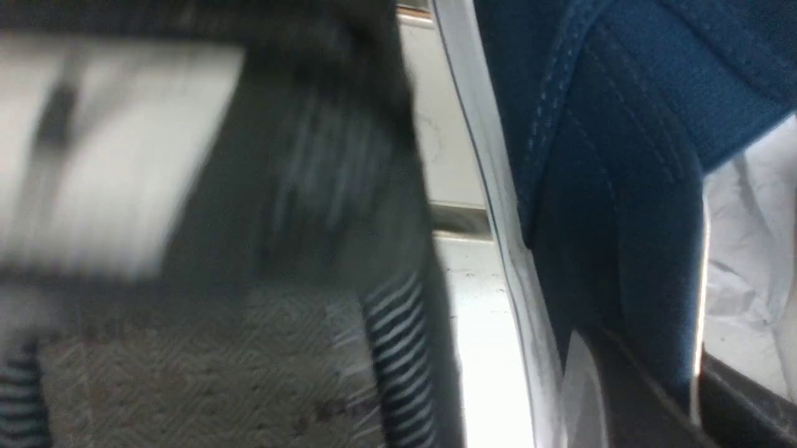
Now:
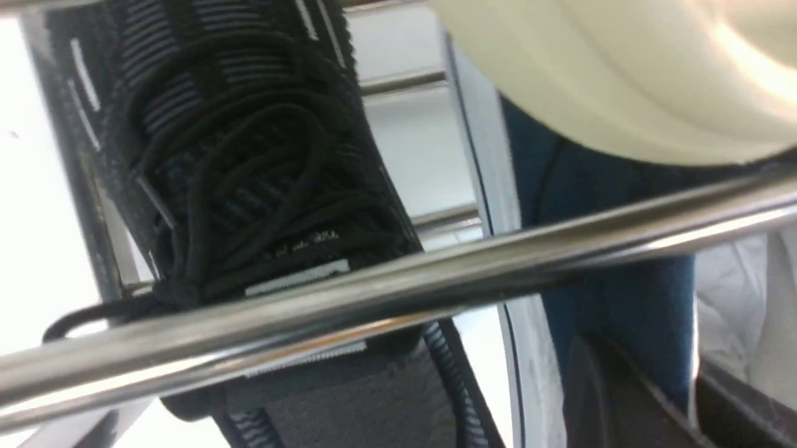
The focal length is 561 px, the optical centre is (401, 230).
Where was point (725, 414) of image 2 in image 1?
on the gripper
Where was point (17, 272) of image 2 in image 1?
out of view
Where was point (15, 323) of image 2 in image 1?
out of view
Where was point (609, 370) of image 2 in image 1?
on the gripper
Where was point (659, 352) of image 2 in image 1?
on the gripper
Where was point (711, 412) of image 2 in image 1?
on the gripper
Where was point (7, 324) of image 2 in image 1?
out of view
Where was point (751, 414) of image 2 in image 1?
on the gripper
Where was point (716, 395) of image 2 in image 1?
on the gripper
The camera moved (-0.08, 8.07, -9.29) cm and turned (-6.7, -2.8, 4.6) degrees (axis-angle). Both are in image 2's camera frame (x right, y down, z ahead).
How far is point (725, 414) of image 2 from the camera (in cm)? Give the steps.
Same point in image 1: it moves with the camera, so can't triangulate
Depth by eye ≈ 8.8 cm
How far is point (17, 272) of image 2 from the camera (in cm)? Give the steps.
Same point in image 1: out of view, so can't triangulate
Depth by eye ≈ 28.0 cm
